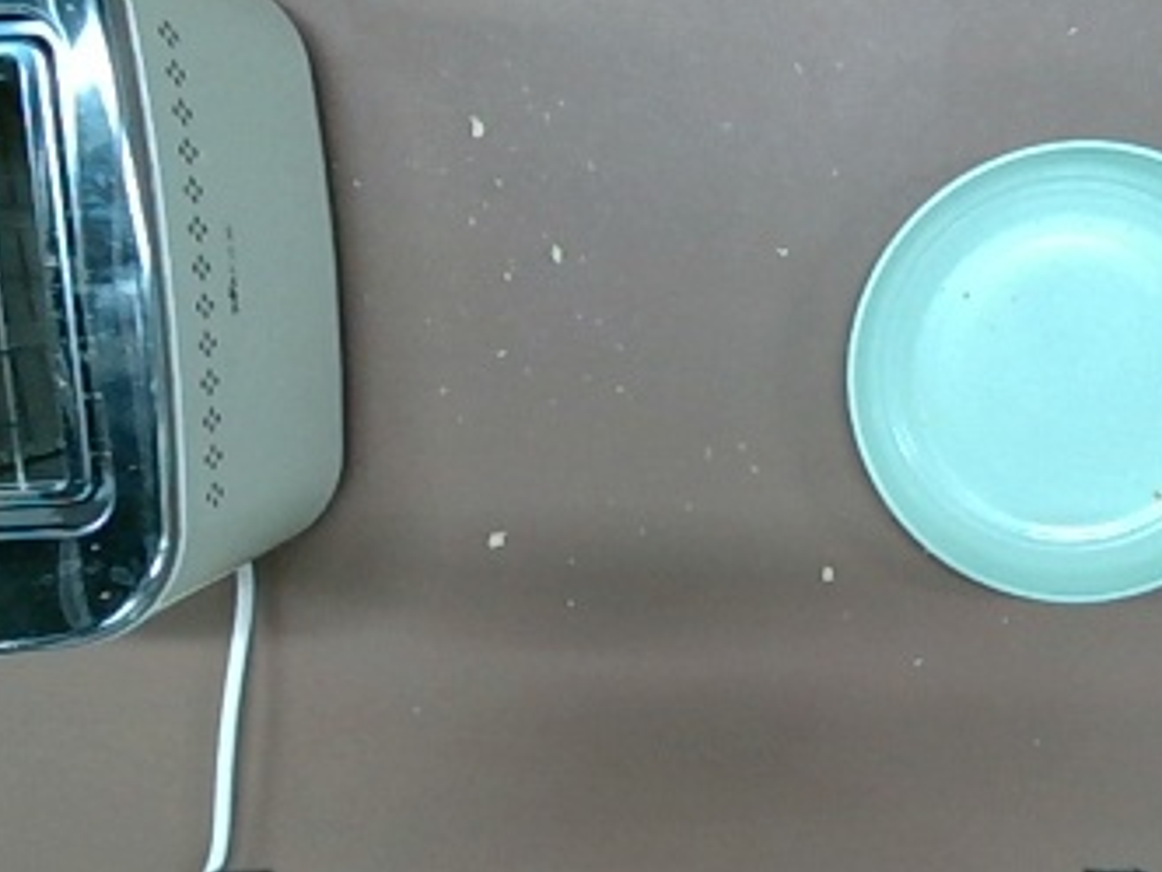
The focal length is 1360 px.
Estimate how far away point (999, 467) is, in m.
0.599
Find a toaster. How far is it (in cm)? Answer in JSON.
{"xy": [78, 106], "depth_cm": 42.3}
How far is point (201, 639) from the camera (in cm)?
62.9
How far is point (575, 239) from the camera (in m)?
0.603
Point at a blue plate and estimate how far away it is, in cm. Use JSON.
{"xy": [1083, 327], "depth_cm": 59.2}
